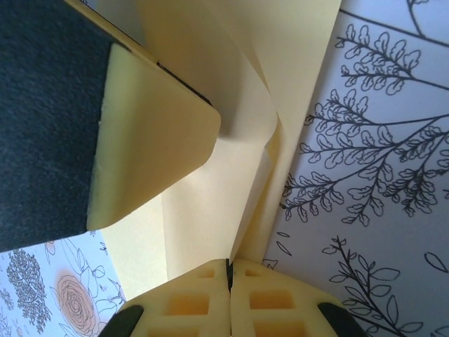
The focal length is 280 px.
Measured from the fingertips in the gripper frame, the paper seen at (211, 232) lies 1 centimetre left, 1 centimetre up and 1 centimetre forward.
